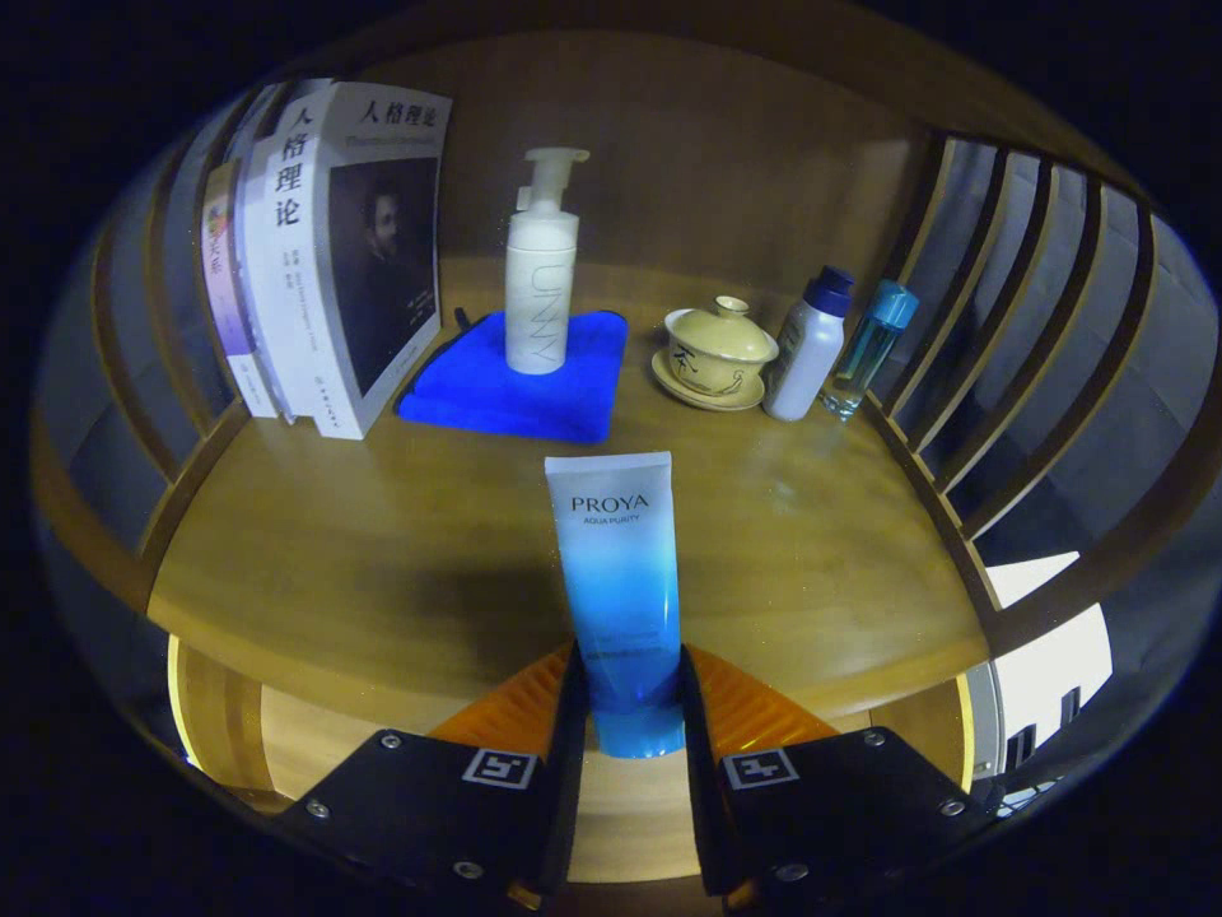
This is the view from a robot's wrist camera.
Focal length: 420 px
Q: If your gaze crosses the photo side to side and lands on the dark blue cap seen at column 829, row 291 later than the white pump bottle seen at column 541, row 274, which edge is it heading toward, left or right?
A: right
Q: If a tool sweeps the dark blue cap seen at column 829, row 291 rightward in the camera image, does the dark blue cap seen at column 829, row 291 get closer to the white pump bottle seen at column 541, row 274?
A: no
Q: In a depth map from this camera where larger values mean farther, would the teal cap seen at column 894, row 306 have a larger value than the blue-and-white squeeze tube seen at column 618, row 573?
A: yes
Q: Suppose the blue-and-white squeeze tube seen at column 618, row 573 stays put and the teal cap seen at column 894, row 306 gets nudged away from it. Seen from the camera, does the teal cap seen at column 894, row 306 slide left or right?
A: right
